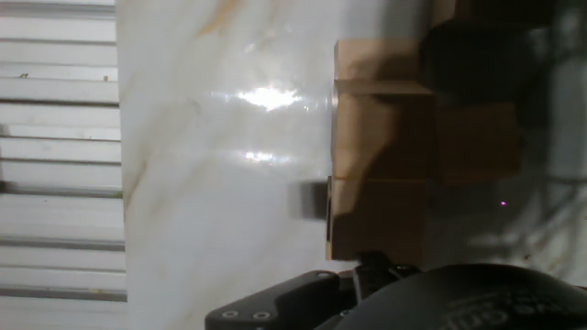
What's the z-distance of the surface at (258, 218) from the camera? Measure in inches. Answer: ~13in.
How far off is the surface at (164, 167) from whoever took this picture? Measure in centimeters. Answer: ~33cm.
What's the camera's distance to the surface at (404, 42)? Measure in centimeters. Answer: ~26cm.
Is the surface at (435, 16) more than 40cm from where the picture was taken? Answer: No.
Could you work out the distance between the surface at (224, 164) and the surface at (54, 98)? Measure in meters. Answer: ~0.14m.
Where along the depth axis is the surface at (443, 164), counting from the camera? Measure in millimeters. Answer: ~269mm.
